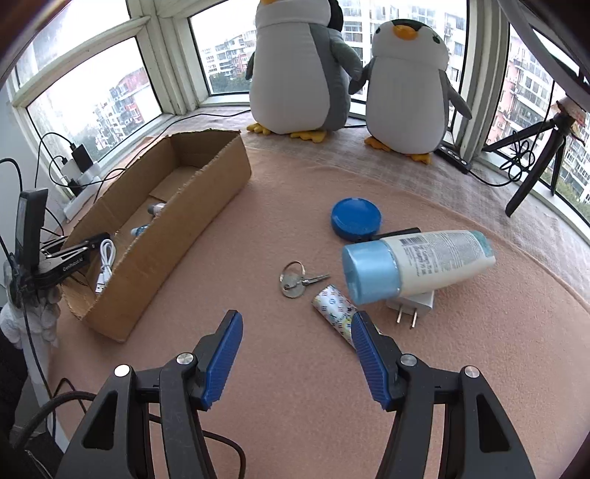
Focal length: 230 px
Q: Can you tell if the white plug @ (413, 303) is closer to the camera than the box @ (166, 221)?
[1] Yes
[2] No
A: [1] Yes
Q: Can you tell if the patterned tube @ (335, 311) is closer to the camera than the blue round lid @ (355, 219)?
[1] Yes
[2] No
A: [1] Yes
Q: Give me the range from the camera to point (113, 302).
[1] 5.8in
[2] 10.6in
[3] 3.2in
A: [1] 5.8in
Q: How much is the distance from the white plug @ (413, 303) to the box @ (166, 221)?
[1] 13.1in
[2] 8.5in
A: [2] 8.5in
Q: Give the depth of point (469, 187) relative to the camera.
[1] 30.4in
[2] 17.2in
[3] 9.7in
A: [3] 9.7in
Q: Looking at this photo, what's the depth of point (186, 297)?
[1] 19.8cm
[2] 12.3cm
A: [1] 19.8cm
